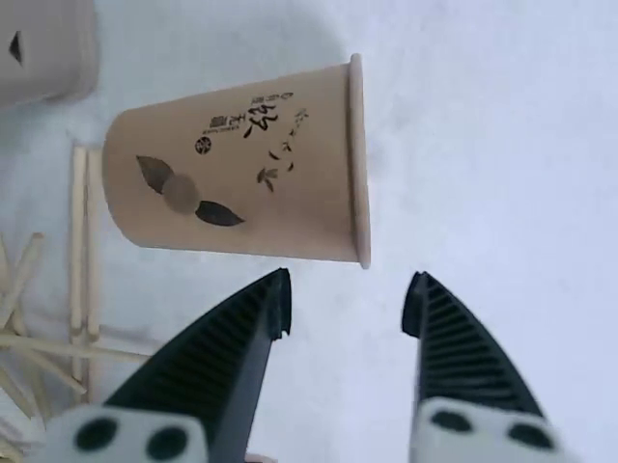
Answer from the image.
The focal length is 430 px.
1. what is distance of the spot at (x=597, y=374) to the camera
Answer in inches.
9.4
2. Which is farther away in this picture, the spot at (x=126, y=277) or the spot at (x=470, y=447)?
spot at (x=126, y=277)
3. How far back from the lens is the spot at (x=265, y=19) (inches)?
6.9
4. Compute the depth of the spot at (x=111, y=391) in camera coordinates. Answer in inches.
9.9
